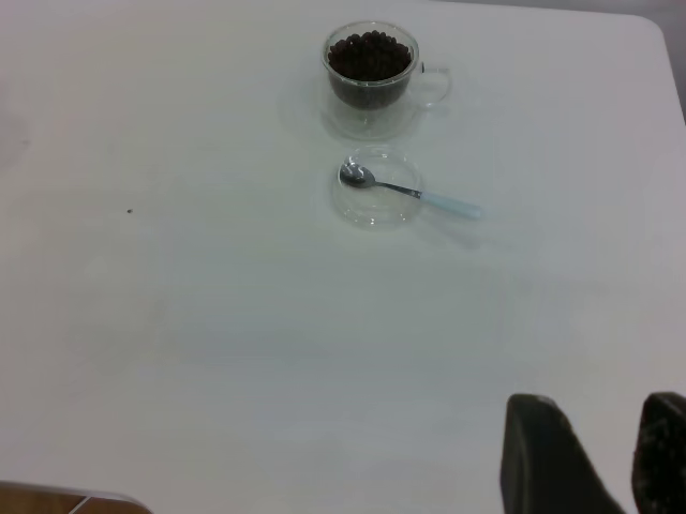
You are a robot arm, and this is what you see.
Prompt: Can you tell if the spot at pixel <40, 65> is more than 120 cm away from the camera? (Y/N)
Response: N

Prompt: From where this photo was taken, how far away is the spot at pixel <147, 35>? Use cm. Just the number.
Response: 70.7

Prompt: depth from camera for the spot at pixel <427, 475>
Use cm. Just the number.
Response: 45.5

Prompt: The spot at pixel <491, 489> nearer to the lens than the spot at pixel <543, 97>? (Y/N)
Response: Y

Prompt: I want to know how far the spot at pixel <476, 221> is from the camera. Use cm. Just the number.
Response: 57.3

